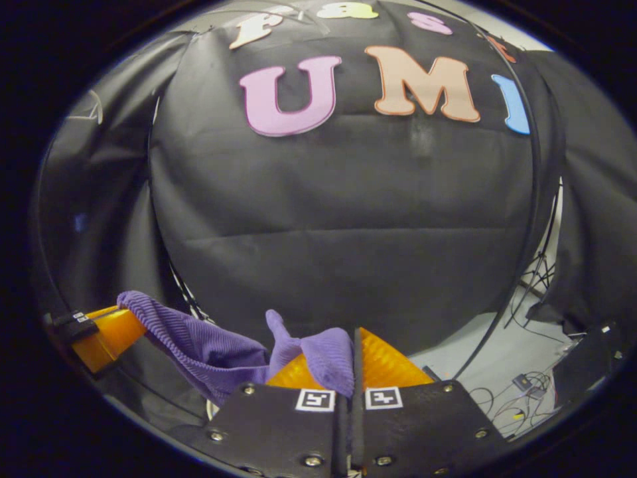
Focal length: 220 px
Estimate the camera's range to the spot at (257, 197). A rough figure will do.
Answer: 0.52 m
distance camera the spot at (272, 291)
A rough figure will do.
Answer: 0.60 m
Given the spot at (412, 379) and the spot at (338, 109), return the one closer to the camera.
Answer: The spot at (412, 379)
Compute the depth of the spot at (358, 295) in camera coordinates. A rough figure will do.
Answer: 0.61 m
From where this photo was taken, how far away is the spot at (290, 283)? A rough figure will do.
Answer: 0.59 m
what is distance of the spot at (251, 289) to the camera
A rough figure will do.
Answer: 0.59 m
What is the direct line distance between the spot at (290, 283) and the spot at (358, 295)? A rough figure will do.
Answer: 0.21 m
